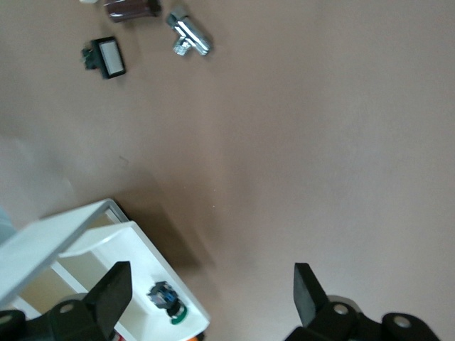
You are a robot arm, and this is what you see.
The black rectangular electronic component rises 3 cm from the table.
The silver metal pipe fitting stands 2 cm high.
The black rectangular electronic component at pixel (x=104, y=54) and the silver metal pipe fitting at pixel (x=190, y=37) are 13 cm apart.
